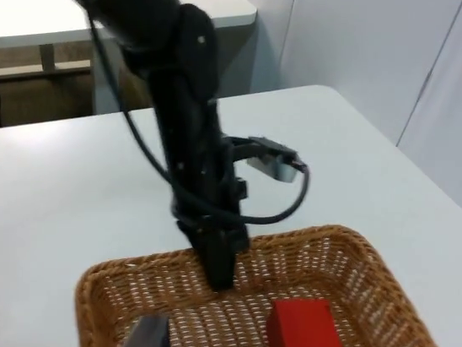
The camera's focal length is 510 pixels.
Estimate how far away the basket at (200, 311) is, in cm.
48.7
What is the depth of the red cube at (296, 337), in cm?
52.5
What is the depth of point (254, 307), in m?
0.58
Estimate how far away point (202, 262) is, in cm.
48.5
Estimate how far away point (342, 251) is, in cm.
59.6
